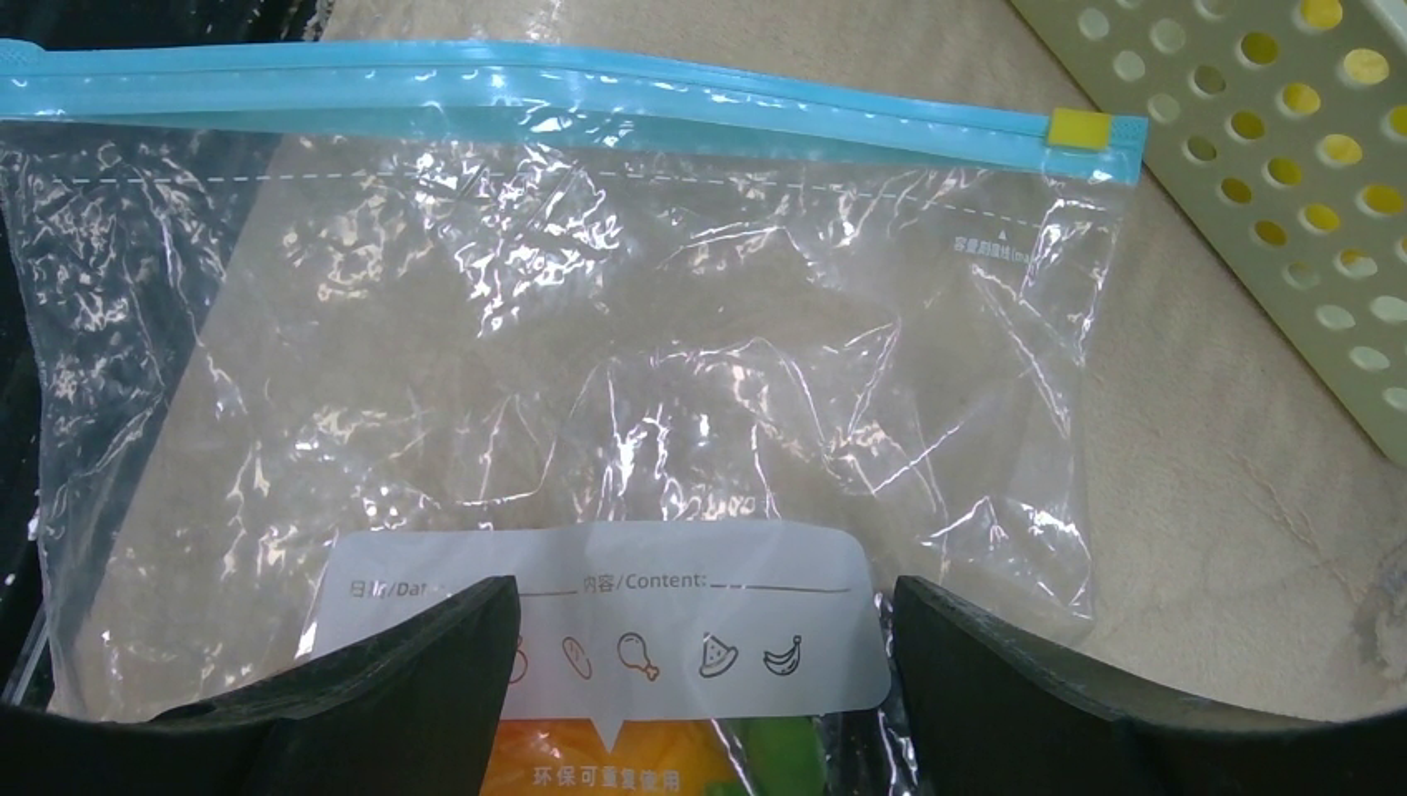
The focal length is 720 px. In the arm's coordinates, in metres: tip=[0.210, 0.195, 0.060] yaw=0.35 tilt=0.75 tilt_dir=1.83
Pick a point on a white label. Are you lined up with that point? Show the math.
White label: at (701, 621)
Spot straight below the gripper: (704, 584)
Gap right in the picture ≈ -0.001 m
Gap up in the picture ≈ -0.006 m
Picture right, in the arm's axes = (cos(yaw), sin(yaw)) = (cos(0.35), sin(0.35)) = (0.939, 0.343)
Picture up, in the arm's axes = (-sin(yaw), cos(yaw)) = (-0.343, 0.939)
Move = gap right × picture right + gap up × picture up = -0.001 × (0.939, 0.343) + (-0.006) × (-0.343, 0.939) = (0.001, -0.006) m
New position = tip + move = (0.210, 0.195) + (0.001, -0.006) = (0.211, 0.189) m
Length of the move = √(0.001² + (-0.006)²) = 0.006 m
Lined up (within 0.02 m)? 0.006 < 0.02, so yes
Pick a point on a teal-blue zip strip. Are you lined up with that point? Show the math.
Teal-blue zip strip: at (153, 87)
Spot straight below the gripper: (704, 584)
Gap right in the picture ≈ -0.117 m
Gap up in the picture ≈ 0.105 m
Picture right, in the arm's axes = (cos(yaw), sin(yaw)) = (cos(0.35), sin(0.35)) = (0.939, 0.343)
Picture up, in the arm's axes = (-sin(yaw), cos(yaw)) = (-0.343, 0.939)
Move = gap right × picture right + gap up × picture up = -0.117 × (0.939, 0.343) + 0.105 × (-0.343, 0.939) = (-0.146, 0.058) m
New position = tip + move = (0.210, 0.195) + (-0.146, 0.058) = (0.064, 0.253) m
Length of the move = √((-0.146)² + 0.058²) = 0.157 m
Lined up (within 0.02 m)? 0.157 ≥ 0.02, so no
